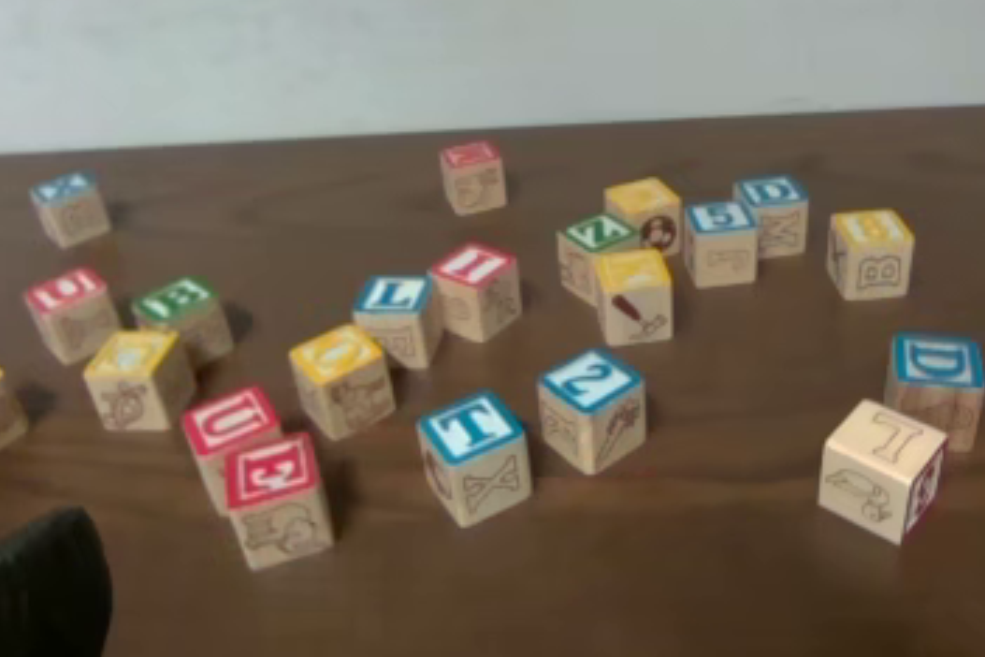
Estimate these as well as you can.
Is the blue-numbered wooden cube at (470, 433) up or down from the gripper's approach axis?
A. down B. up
A
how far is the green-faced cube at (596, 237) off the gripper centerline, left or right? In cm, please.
1.6 cm to the right.
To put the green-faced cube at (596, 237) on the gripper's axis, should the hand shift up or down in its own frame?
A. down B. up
A
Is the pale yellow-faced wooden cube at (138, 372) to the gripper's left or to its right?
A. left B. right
A
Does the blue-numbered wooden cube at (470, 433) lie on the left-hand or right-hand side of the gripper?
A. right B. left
B
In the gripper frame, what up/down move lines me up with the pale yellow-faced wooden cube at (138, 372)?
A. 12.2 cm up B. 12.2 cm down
B
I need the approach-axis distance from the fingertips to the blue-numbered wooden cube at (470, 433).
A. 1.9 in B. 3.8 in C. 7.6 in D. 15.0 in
C
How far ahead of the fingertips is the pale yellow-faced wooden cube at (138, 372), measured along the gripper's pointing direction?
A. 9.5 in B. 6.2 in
A
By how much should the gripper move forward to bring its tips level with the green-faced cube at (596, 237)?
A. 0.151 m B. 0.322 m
B
